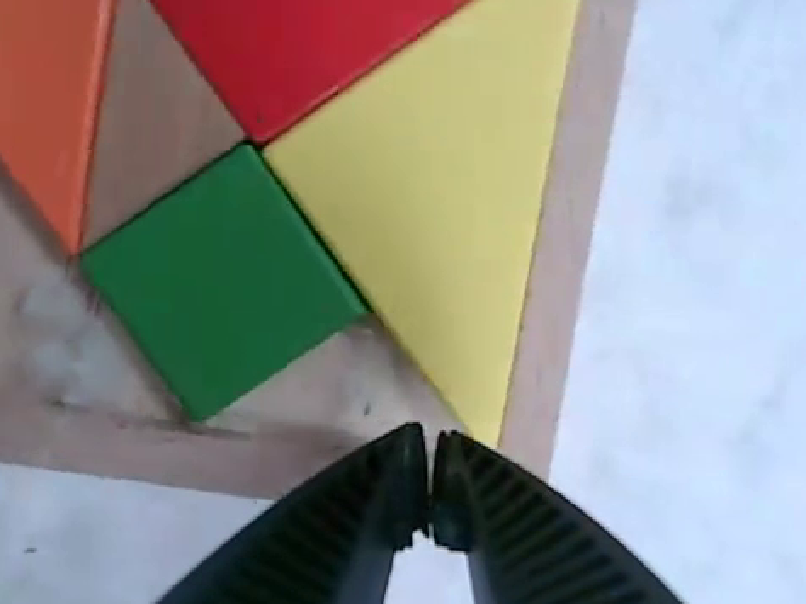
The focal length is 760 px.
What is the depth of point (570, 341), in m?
0.135
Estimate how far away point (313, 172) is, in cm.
12.8
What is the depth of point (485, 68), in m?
0.128
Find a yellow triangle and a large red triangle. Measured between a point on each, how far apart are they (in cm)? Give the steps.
Yellow triangle: at (415, 170), depth ~ 12.9 cm
Large red triangle: at (283, 16), depth ~ 12.5 cm
Gap in the image plane ~ 3.2 cm
Depth gap = 12.9 - 12.5 = 0.4 cm
Straight-line distance = sqrt(gap in the image plane**2 + depth gap**2) = sqrt(3.2**2 + 0.4**2) = 3.2 cm
